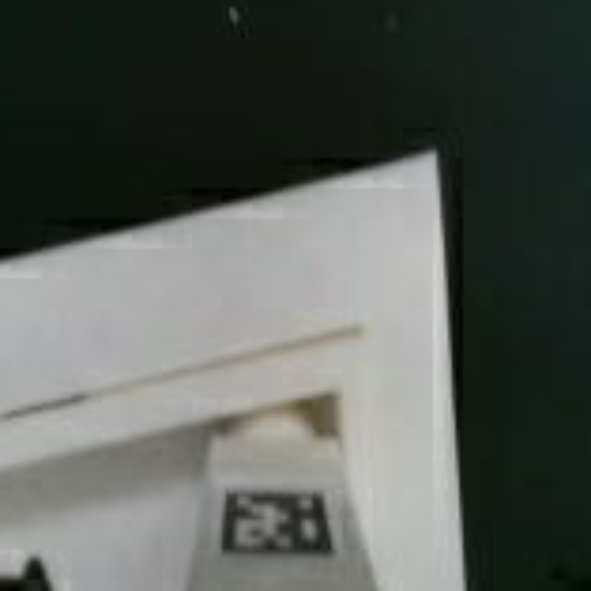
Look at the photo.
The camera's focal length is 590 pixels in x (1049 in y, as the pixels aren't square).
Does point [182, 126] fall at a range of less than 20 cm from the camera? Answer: yes
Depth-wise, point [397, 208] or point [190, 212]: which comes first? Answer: point [397, 208]
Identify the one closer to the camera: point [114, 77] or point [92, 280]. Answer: point [92, 280]
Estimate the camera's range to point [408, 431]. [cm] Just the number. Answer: 14.2
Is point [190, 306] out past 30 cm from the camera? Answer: no
